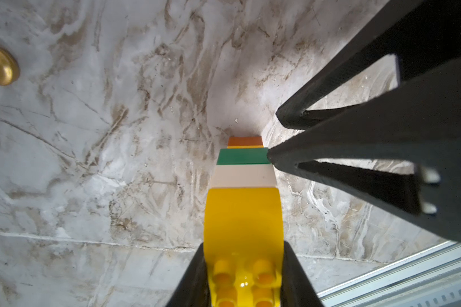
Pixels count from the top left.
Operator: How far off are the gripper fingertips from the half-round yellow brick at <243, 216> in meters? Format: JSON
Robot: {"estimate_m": 0.027}
